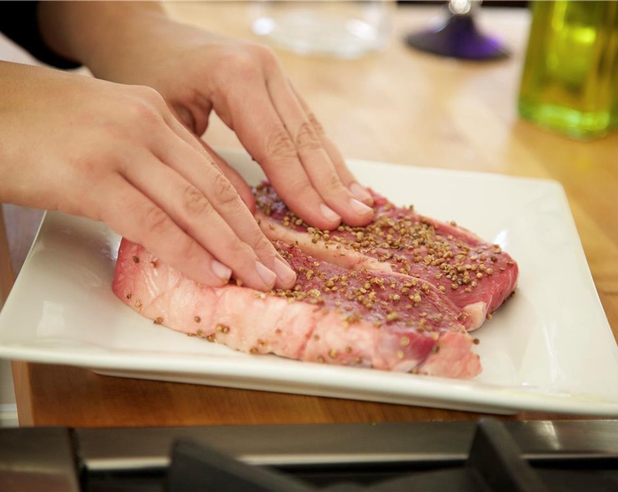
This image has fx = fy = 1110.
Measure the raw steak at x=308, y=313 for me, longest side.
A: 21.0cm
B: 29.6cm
A
